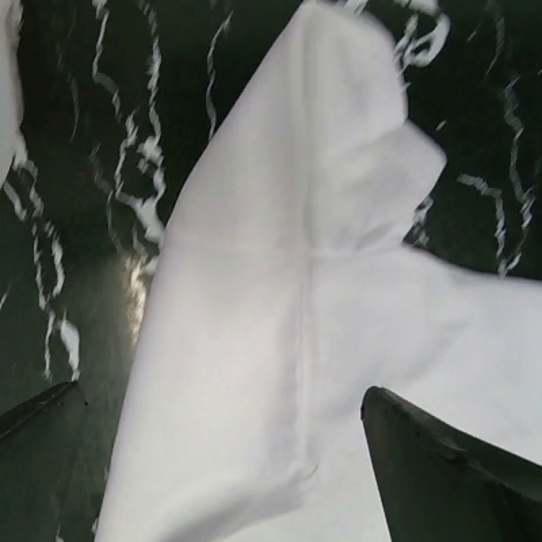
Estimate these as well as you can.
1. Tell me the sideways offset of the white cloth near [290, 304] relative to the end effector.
right 3.0 cm
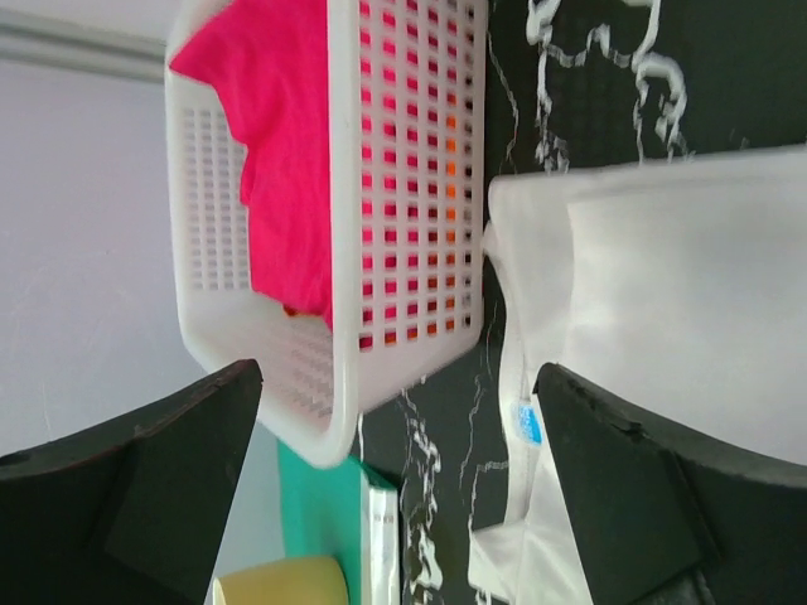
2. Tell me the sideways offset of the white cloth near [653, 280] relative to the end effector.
right 9.3 cm
